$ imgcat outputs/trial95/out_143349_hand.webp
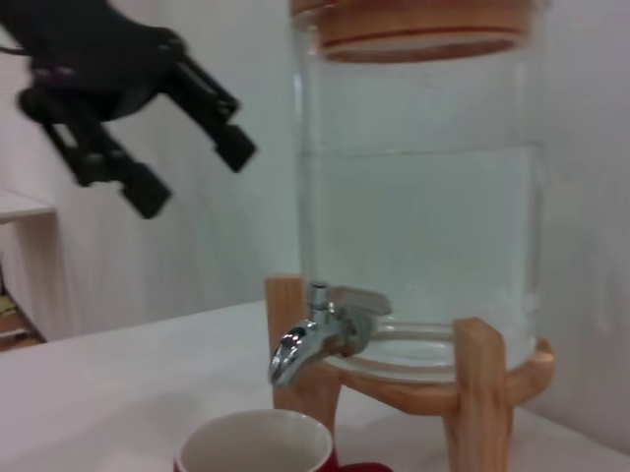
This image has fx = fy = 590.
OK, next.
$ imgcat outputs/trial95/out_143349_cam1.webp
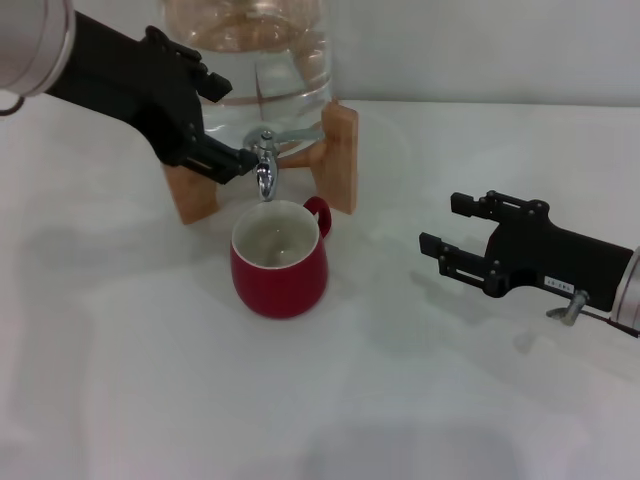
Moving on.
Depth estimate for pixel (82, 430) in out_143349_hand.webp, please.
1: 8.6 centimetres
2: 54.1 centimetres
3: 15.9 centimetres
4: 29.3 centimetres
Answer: 2: 54.1 centimetres
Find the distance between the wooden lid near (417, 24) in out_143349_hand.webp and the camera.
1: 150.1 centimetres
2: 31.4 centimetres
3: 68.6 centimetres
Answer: 2: 31.4 centimetres
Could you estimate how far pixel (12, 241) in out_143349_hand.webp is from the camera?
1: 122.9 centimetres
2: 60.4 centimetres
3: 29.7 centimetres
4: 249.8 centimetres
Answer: 4: 249.8 centimetres
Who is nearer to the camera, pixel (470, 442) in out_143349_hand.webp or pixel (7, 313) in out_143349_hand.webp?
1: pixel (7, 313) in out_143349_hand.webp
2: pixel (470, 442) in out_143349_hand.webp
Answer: 2: pixel (470, 442) in out_143349_hand.webp
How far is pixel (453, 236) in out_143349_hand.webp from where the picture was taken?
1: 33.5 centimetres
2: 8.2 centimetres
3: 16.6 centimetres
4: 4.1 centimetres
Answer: 1: 33.5 centimetres
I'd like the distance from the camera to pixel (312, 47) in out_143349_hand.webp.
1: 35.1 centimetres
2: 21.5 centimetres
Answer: 1: 35.1 centimetres
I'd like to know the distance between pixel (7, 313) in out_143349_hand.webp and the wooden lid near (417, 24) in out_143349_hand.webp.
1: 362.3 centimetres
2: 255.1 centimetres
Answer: 2: 255.1 centimetres
